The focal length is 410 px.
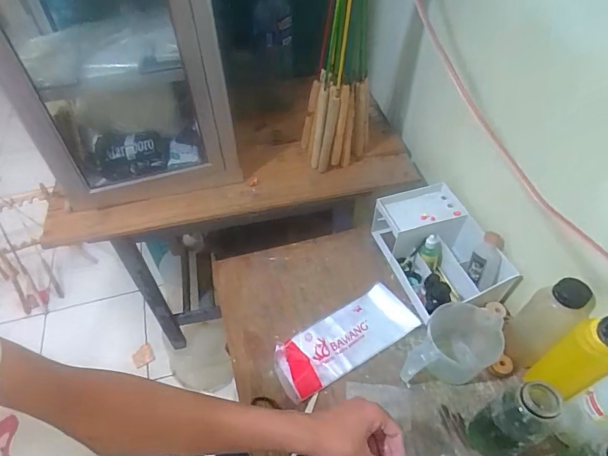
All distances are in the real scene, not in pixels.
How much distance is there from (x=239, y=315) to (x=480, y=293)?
42.1 centimetres

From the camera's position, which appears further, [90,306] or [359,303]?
[90,306]

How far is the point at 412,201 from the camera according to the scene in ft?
2.73

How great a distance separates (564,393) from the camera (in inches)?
24.05

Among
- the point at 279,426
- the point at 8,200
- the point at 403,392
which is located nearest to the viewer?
the point at 279,426

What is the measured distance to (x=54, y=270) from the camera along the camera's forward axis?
5.600 ft

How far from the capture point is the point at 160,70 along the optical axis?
67.6 cm

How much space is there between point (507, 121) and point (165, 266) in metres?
1.21

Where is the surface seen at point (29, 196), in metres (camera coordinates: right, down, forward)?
(-1.072, -0.123, 1.495)

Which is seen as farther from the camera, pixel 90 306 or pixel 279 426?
pixel 90 306

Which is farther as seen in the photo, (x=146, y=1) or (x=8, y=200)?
(x=8, y=200)

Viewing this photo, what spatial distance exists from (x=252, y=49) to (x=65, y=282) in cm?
136.7

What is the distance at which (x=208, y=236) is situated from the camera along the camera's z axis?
1222 mm

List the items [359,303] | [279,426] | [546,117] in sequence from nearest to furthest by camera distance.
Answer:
[279,426], [359,303], [546,117]

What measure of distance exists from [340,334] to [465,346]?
0.20 metres

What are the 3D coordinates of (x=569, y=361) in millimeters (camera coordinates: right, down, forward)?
(364, 184, 604)

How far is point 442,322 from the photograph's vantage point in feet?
2.33

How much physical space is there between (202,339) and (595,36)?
122.3 cm

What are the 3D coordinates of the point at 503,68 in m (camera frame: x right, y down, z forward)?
(0.369, -0.297, 0.803)

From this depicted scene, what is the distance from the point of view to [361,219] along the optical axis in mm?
918

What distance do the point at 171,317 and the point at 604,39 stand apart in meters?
1.11

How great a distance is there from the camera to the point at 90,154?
781 millimetres

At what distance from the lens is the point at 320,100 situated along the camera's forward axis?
806mm
